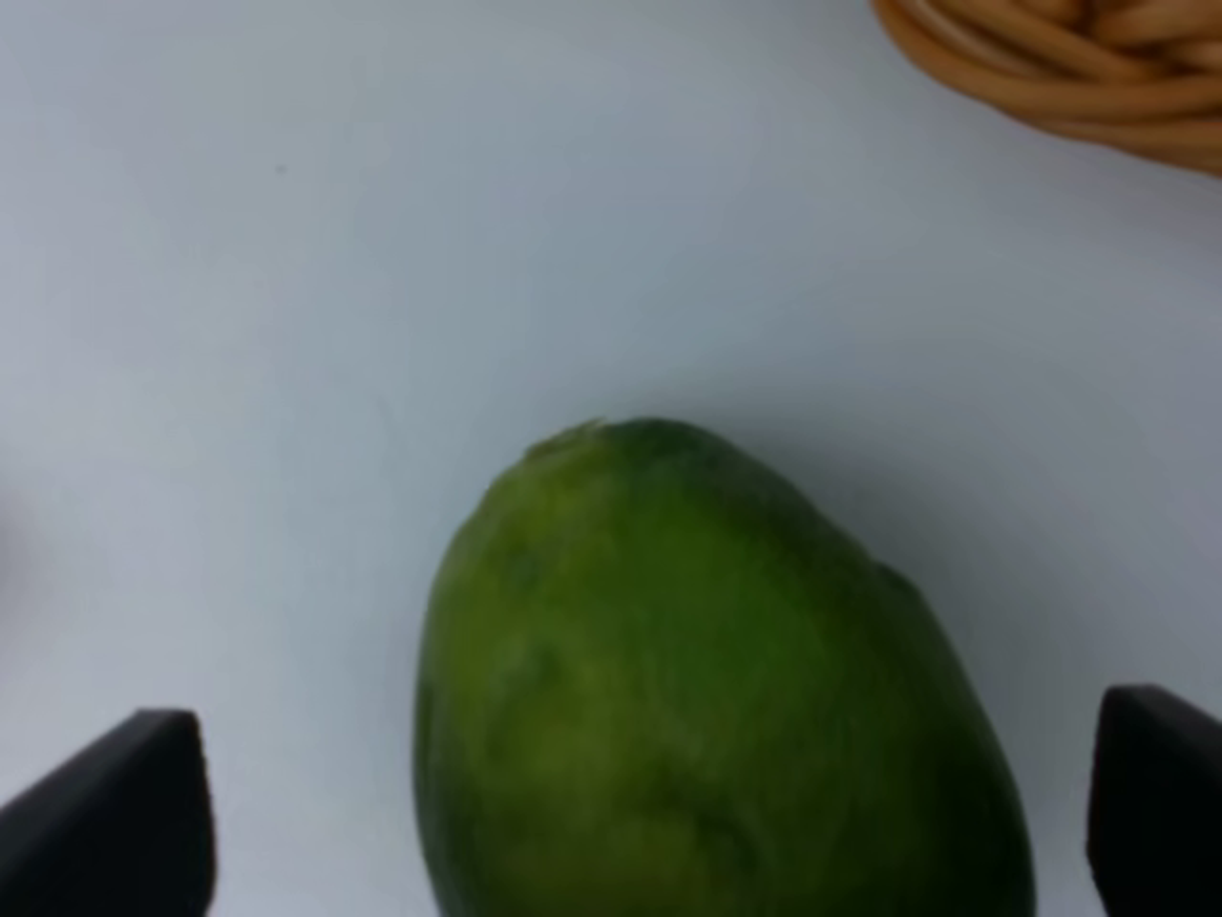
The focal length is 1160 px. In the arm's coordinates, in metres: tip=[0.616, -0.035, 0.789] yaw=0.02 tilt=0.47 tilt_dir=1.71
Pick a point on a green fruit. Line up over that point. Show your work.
Green fruit: pixel (694, 711)
Spot straight below the gripper: (639, 750)
Error right in the picture ≈ 0.005 m
Error up in the picture ≈ 0.006 m
Picture right, in the arm's axes = (cos(yaw), sin(yaw)) = (cos(0.02), sin(0.02)) = (1.000, 0.020)
Picture up, in the arm's axes = (-sin(yaw), cos(yaw)) = (-0.020, 1.000)
Move = error right × picture right + error up × picture up = 0.005 × (1.000, 0.020) + 0.006 × (-0.020, 1.000) = (0.005, 0.006) m
Goal = tip + move = (0.616, -0.035) + (0.005, 0.006) = (0.621, -0.029) m
Distance to move = √(0.005² + 0.006²) = 0.008 m
Lined up before moving (within 0.02 m)? 0.008 < 0.02, so yes
